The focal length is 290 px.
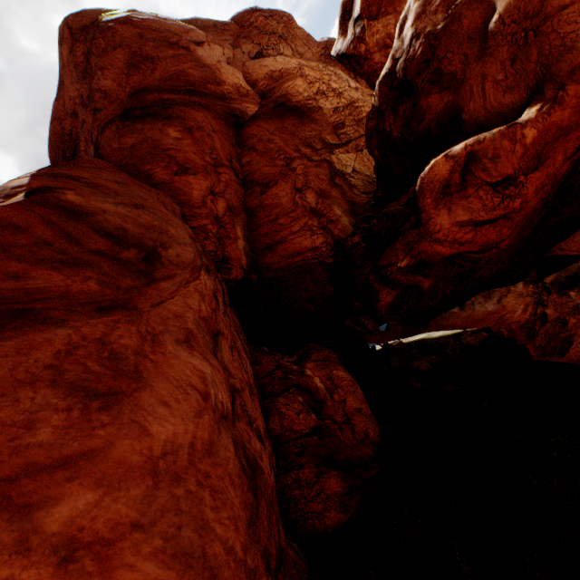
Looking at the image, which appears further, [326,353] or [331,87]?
[331,87]

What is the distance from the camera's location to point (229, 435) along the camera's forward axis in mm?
8320

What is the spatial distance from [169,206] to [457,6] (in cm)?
1262

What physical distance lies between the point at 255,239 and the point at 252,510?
42.1 feet

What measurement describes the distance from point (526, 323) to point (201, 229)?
616 inches

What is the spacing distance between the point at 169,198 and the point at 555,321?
18.2m

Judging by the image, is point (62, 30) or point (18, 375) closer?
point (18, 375)

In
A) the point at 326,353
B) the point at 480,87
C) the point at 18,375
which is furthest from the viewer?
the point at 326,353

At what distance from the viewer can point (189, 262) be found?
35.6ft

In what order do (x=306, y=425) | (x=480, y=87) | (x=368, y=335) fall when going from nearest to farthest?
(x=480, y=87) → (x=306, y=425) → (x=368, y=335)

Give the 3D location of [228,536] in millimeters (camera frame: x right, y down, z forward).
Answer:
(-1382, 5558, 6551)

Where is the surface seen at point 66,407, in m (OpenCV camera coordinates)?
(-4.60, 2.42, 5.97)

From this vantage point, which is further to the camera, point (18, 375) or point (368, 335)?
point (368, 335)

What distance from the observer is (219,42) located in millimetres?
21562

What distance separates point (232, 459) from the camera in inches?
307

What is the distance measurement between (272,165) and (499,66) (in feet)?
34.6

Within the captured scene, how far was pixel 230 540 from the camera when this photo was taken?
21.4 ft

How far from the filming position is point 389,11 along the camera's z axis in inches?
839

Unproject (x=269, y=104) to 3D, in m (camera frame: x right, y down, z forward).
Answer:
(-1.21, -11.00, 17.22)

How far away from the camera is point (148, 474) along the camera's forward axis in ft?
20.7

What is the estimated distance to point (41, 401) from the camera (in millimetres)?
5848

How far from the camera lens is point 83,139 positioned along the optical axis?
18.0 m

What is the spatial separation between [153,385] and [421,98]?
13478 millimetres
